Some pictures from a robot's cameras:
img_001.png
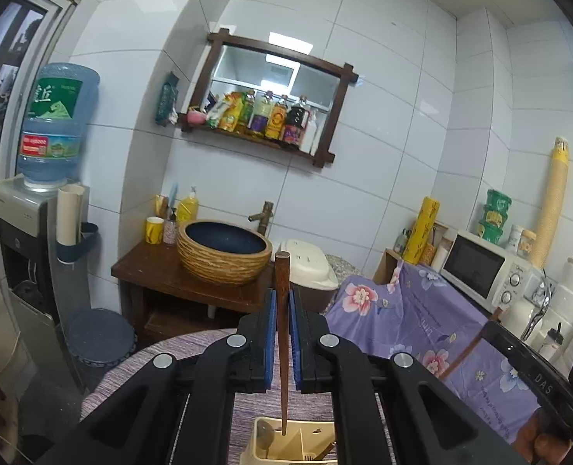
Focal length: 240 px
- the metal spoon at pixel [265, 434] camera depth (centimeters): 24.0
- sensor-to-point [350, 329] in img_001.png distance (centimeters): 80.6
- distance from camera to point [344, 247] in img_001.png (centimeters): 128.2
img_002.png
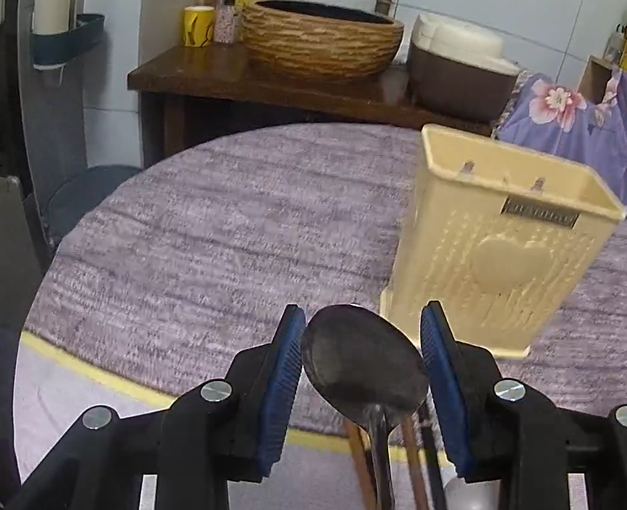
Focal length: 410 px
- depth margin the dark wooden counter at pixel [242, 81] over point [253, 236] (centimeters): 36.5
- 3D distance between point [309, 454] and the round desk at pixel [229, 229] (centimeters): 22.9
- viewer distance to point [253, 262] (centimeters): 36.1
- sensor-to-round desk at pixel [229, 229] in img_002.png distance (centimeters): 39.2
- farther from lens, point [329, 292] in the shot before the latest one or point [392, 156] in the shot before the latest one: point [392, 156] in the shot before the latest one
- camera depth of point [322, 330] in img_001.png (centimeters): 8.4
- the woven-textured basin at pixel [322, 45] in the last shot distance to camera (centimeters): 71.9
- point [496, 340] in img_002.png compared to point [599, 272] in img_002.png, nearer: point [496, 340] in img_002.png
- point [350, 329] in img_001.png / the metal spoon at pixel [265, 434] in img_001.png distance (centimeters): 63.0
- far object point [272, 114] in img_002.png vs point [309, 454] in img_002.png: point [272, 114] in img_002.png
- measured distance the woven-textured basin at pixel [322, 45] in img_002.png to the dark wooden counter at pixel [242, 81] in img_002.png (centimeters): 17.4
